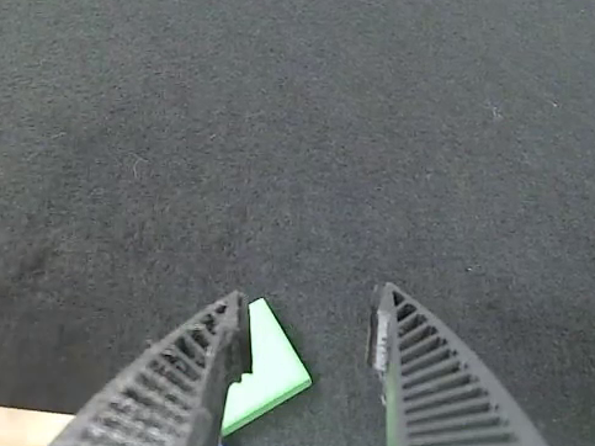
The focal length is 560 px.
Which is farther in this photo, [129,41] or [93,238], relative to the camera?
[129,41]

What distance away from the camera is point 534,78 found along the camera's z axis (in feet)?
0.872

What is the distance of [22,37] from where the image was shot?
0.969 ft

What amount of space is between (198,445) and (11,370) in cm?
14.4

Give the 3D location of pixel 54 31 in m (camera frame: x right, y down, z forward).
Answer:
(-0.127, -0.100, 0.297)

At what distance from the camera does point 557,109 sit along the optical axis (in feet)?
0.840

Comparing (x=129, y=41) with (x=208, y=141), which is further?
(x=129, y=41)

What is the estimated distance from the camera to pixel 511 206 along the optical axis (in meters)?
0.231

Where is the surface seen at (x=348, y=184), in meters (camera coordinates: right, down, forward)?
(0.022, -0.017, 0.239)

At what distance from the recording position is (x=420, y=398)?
0.098m

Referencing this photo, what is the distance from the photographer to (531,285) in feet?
0.696

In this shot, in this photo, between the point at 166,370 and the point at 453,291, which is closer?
the point at 166,370

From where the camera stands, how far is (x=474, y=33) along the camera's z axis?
283mm

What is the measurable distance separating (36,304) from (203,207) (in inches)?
2.95

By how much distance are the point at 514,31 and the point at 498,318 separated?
0.155m

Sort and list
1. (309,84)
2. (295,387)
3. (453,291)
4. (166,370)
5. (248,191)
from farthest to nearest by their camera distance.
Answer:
1. (309,84)
2. (248,191)
3. (453,291)
4. (295,387)
5. (166,370)

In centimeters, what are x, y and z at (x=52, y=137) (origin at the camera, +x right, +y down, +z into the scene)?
(-11.3, -3.9, 25.9)

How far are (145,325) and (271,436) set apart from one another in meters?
0.063

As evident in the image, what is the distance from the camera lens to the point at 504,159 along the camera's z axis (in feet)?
0.797

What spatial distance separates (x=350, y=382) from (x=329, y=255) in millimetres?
51

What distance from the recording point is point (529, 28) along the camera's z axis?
283 millimetres

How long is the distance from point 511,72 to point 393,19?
0.066 m

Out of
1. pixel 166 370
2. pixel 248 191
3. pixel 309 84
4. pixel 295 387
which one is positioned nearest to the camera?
pixel 166 370
